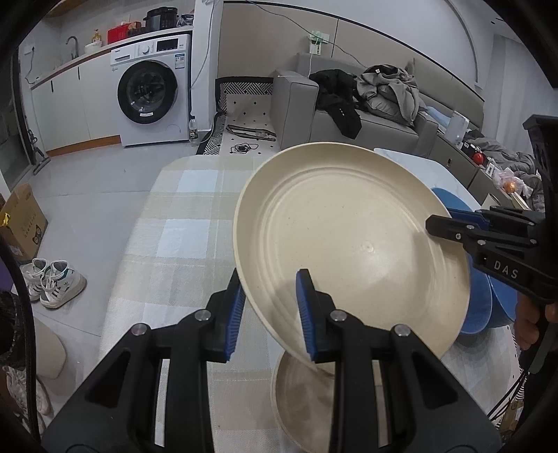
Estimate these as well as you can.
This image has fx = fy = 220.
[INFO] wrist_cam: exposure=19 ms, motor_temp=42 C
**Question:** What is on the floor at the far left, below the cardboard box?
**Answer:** It is a pair of light-coloured sneakers.

**Question:** In terms of distance from the camera, does the point at column 332, row 123 exceed the point at column 135, row 260?
**Answer:** yes

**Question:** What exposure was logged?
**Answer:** The logged exposure was 19 ms.

**Question:** Along the camera's viewing axis, how much farther is the point at column 402, row 92 than the desk at pixel column 181, row 223? (Unit: meters) Roughly is fine.
**Answer:** around 1.2 m

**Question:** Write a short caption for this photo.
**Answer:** A black gripper reaches over a table holding a large cream-coloured dish in an open living space.

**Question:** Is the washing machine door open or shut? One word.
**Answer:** Shut

